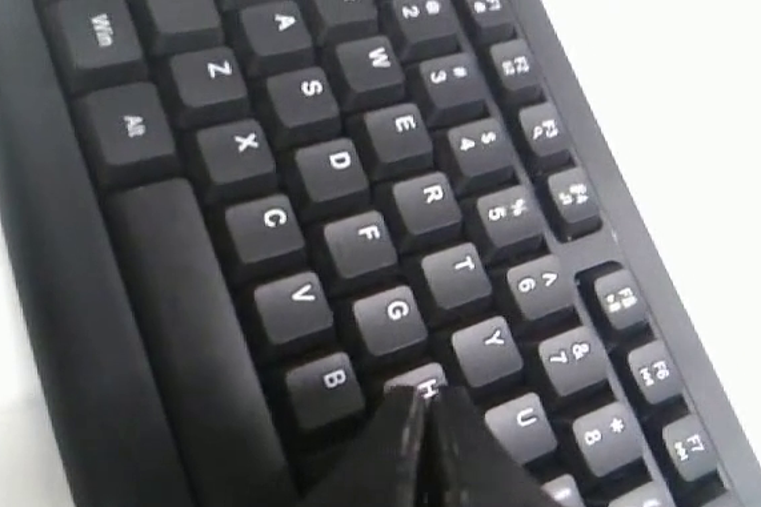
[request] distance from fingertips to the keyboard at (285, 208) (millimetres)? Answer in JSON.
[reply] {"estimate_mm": 66}
